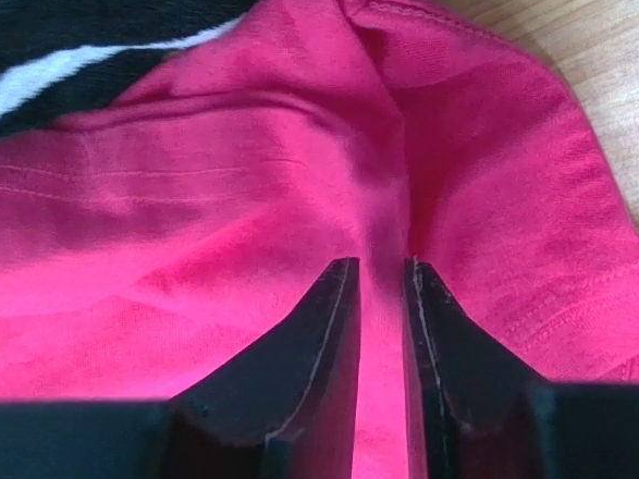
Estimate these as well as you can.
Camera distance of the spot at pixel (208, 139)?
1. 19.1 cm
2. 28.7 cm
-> 1
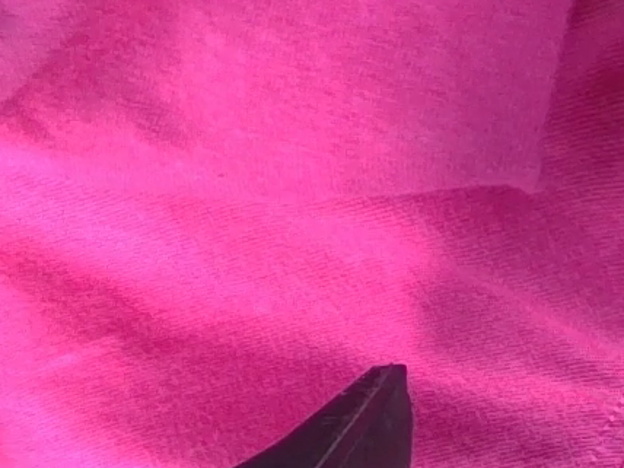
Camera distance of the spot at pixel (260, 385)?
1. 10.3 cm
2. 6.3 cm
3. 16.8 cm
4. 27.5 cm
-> 3
